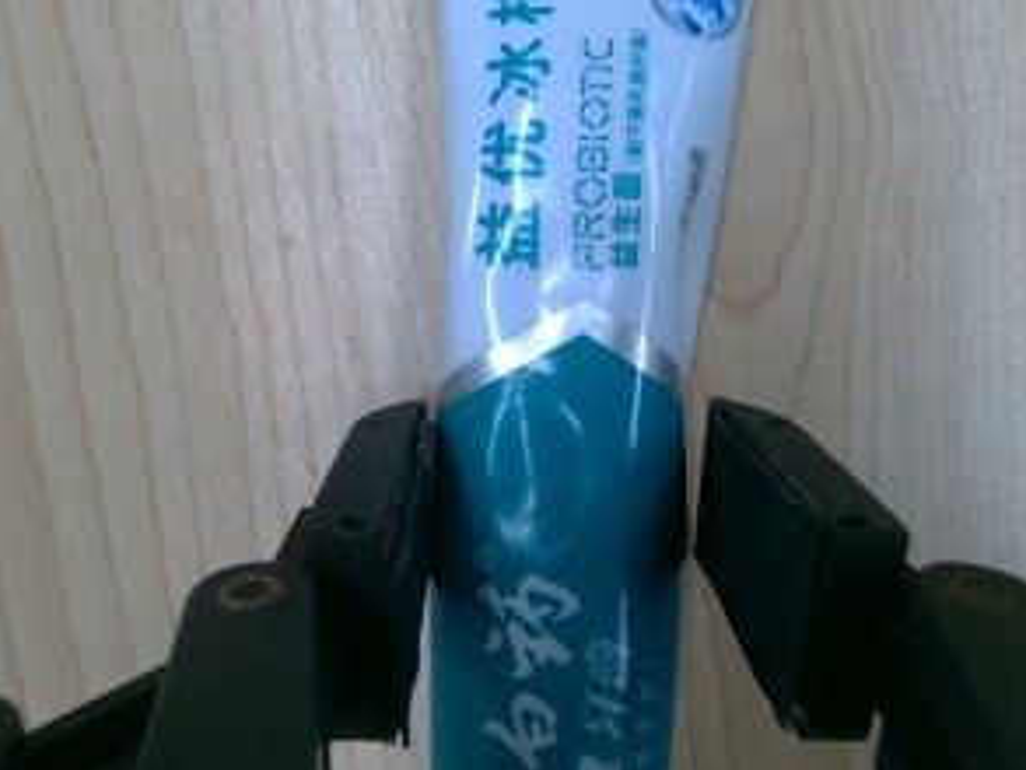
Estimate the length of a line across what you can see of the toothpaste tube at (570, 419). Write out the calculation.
Actual span ≈ 2.7 cm
Endpoints: (436, 417), (684, 421)
Span in the image = √((684 − 436)² + (421 − 417)²) = 248 px
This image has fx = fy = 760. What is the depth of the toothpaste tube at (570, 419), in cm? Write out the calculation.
Depth = focal length × actual span / span in the image = 760 × 2.7 / 248 = 8.3 cm
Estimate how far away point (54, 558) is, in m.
0.122
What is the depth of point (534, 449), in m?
0.082
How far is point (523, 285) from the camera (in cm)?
8.1
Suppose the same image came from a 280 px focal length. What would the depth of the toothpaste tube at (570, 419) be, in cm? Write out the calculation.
Depth = focal length × actual span / span in the image = 280 × 2.7 / 248 = 3.0 cm
